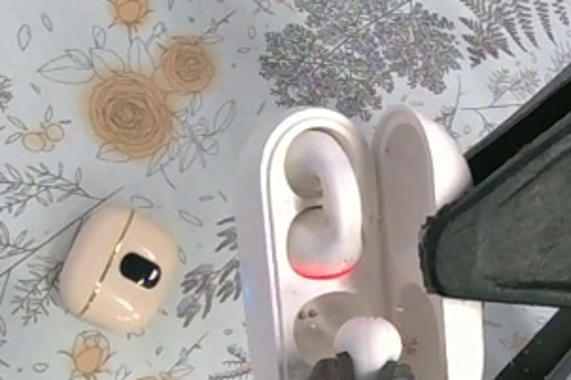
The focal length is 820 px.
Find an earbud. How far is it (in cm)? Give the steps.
Location: (328, 229)
Endpoints: (320, 130), (327, 278)
Apparent size = √((327 - 320)² + (278 - 130)²) = 148 px
Physical size ≈ 2.7 cm
Distance = focal length · physical size / apparent size = 820 · 2.7 / 148 = 15.0 cm
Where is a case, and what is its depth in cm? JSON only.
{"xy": [413, 172], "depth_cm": 14.7}
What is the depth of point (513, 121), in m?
0.17
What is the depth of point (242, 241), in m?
0.16
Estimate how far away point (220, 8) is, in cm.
42.8
